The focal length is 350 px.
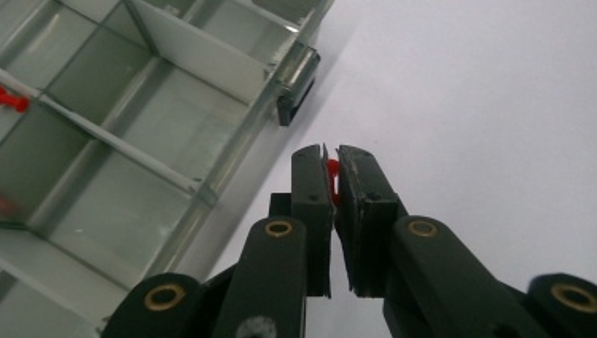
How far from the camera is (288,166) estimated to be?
16.1cm

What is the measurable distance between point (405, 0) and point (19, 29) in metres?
0.195

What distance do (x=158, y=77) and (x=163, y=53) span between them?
1.2cm

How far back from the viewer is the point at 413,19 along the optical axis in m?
0.186

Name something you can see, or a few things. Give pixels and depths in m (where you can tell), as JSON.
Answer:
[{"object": "white table sheet", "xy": [475, 98], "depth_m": 0.178}, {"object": "open compartment box", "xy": [236, 134], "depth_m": 0.121}, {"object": "red push pin", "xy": [331, 174]}]

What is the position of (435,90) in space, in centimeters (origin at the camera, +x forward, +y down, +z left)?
(17.7, -4.0, -7.0)

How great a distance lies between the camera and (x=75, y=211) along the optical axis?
14.6 centimetres

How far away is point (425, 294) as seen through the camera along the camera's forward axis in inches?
2.32

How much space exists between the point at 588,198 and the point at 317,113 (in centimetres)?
14.0

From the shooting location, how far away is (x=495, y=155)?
0.172 meters

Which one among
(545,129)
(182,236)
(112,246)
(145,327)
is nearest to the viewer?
(145,327)

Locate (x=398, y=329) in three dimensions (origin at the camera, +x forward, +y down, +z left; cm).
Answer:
(7.4, 3.4, -2.1)

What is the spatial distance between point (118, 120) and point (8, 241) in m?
0.064

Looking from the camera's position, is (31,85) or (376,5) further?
(376,5)

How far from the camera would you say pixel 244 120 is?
0.121m

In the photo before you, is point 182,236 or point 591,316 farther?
point 182,236

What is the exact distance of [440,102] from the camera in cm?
17.6

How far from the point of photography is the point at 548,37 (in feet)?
0.627
